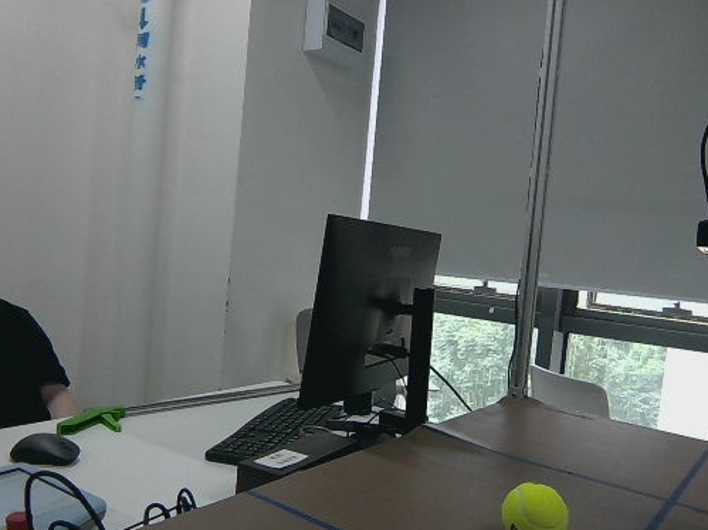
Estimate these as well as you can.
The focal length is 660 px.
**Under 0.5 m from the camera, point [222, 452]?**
no

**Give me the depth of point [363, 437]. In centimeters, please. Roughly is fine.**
121 cm

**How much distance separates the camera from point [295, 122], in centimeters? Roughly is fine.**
265 cm

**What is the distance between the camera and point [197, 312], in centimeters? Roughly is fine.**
249 cm

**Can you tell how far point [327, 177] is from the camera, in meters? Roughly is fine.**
2.84 m

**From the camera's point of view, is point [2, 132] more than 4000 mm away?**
no

